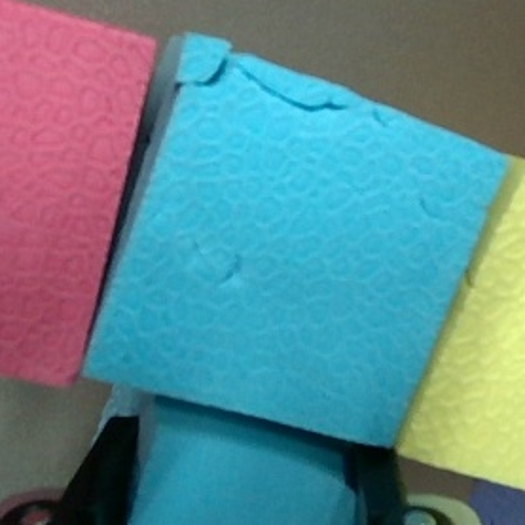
Q: Is the breadth of the blue block near x=296, y=243 smaller than 140 mm? Write 1 for yes and 0 for no.
A: 1
